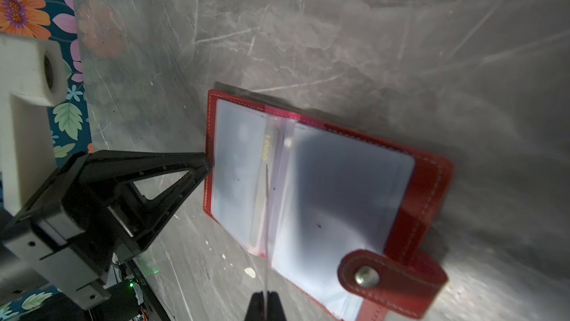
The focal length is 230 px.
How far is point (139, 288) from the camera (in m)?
0.392
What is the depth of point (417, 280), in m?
0.089
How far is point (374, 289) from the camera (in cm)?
9.6
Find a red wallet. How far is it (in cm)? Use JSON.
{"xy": [328, 197], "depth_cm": 12.1}
